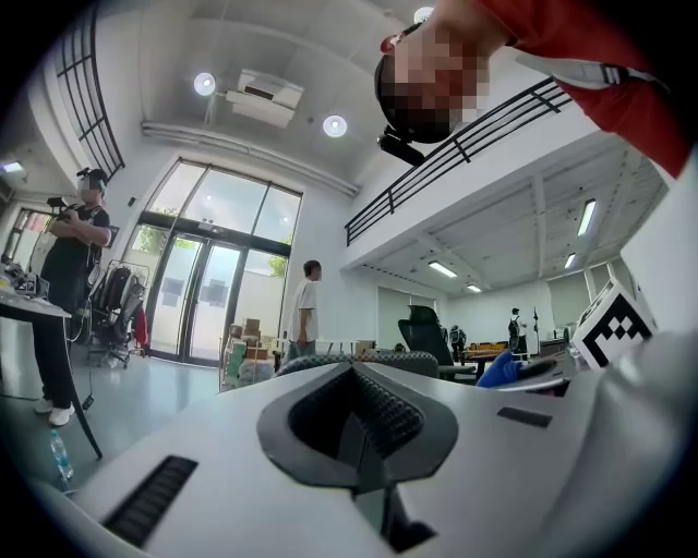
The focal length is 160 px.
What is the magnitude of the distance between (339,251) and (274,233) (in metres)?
1.64

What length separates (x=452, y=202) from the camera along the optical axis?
70.66 inches

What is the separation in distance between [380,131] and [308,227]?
126.01 inches

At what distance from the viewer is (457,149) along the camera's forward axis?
75.04 inches

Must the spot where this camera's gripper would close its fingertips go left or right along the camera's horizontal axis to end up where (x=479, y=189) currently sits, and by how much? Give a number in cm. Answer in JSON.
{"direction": "right", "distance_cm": 152.4}

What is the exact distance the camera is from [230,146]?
9.159 feet

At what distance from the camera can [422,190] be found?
235.1 cm

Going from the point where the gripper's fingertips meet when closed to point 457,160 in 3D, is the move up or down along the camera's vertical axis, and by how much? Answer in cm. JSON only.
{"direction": "up", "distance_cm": 192.0}

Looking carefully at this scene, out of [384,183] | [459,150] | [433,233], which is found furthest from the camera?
[384,183]

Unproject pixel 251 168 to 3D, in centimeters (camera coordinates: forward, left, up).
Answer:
(328.3, 241.4, 283.9)

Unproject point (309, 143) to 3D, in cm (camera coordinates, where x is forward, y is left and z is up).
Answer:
(374.2, 109.5, 387.9)

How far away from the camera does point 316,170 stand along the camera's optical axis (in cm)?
376.5

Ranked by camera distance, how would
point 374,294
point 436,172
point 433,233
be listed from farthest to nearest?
point 374,294 → point 433,233 → point 436,172

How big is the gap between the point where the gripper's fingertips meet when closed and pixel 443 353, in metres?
1.40

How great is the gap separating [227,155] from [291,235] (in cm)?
274.8

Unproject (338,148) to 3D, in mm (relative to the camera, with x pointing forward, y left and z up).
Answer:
(3925, 280, 3783)

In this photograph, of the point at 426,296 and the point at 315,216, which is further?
the point at 426,296

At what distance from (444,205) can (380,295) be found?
3.07 metres

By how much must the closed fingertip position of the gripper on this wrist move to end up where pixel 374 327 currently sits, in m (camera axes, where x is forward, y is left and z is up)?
(4.106, -0.675, -1.138)

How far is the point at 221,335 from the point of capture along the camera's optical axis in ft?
8.47

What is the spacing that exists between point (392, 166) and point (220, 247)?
4165 mm

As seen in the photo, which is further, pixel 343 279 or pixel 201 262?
pixel 343 279

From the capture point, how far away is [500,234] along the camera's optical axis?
252.9 cm

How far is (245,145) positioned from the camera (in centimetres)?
287.5

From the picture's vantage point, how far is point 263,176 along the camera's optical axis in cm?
355.5

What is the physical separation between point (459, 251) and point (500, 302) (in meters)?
3.68
